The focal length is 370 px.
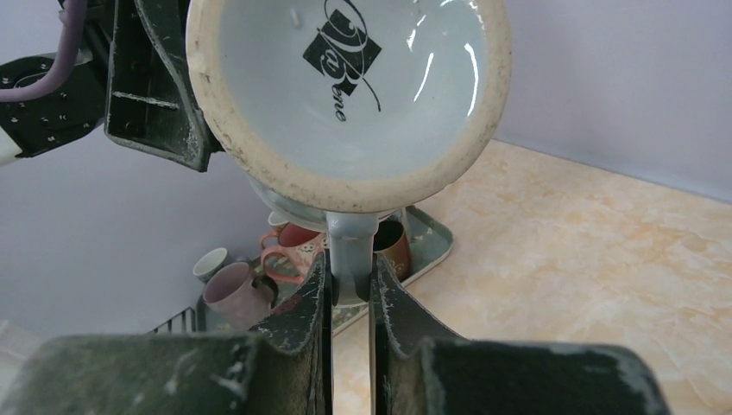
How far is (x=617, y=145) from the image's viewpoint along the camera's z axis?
57.6cm

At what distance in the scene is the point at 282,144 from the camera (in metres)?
0.085

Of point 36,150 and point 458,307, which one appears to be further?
point 458,307

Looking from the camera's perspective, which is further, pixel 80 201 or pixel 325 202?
pixel 80 201

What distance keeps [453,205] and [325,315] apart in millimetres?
617

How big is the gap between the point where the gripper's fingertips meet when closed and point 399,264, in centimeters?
39.3

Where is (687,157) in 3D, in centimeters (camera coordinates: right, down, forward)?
(43.3, -7.0, 49.7)

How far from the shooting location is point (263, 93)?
86mm

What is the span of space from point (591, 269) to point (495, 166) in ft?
0.996

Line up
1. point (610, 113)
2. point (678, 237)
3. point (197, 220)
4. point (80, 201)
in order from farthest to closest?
point (197, 220) → point (80, 201) → point (610, 113) → point (678, 237)

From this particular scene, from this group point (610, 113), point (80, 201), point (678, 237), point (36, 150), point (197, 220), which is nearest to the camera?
point (36, 150)

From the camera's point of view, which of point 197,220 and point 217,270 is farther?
point 197,220

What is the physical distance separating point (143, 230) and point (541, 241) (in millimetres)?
660

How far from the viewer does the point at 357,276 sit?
4.61 inches

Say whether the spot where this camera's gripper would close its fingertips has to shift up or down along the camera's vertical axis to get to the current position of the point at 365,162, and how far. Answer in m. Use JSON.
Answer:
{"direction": "up", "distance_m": 0.031}

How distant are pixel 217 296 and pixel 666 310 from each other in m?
0.597

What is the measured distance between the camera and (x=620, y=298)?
420 millimetres

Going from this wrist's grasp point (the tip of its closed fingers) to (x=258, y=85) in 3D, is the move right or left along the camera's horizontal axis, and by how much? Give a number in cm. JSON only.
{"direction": "left", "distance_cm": 2.1}

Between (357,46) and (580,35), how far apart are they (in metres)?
0.581

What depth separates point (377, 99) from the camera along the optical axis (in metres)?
0.091

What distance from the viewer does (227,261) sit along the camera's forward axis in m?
0.668

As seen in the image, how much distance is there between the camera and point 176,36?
0.165 metres

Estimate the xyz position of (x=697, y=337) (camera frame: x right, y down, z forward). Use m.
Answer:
(0.323, 0.124, 0.360)

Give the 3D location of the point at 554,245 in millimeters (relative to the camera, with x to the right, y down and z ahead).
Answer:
(261, 50, 515)

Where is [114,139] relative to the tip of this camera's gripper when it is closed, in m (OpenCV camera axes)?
(-0.122, -0.056, 0.036)

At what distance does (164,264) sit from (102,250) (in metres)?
0.102

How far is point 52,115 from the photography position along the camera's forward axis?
0.807 ft
